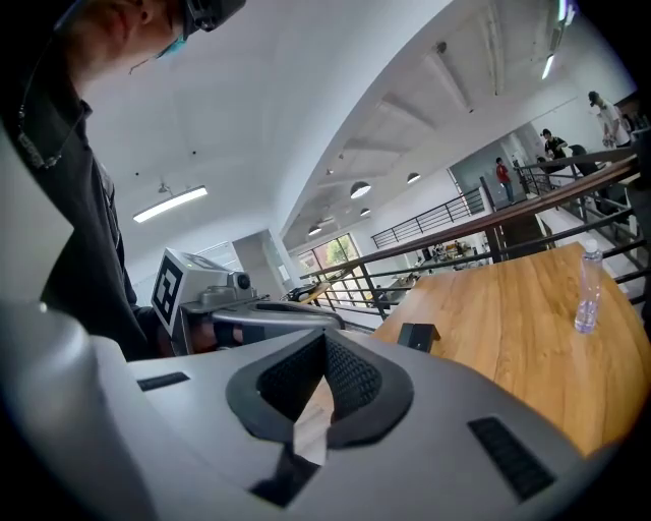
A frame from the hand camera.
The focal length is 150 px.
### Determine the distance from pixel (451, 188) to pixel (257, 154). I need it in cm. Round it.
639 cm

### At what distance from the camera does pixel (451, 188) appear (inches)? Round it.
180 in

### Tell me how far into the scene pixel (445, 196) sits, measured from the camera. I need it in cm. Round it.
486 cm

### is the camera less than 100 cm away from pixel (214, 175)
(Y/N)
N

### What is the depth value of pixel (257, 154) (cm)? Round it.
252 cm

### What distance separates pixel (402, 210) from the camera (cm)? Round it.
656 cm

